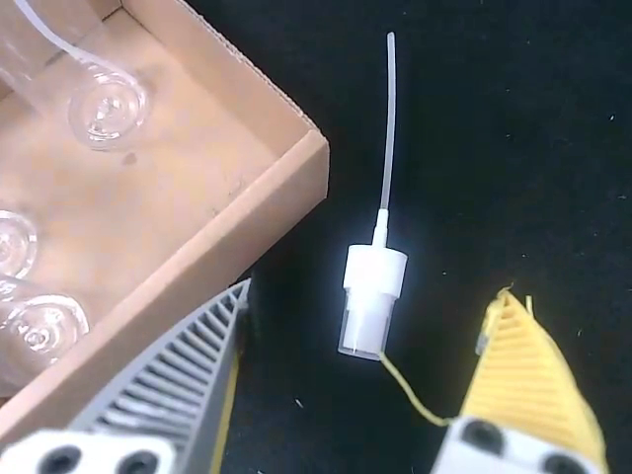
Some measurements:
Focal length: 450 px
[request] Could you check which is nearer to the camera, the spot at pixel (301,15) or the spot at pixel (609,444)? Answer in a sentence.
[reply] For the spot at pixel (301,15) versus the spot at pixel (609,444), closer to the camera is the spot at pixel (609,444).
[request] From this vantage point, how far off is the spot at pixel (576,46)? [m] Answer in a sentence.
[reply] The camera is separated from the spot at pixel (576,46) by 0.227 m.
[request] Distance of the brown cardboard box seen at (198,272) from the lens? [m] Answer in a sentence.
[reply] The z-distance from the camera to the brown cardboard box seen at (198,272) is 0.158 m.
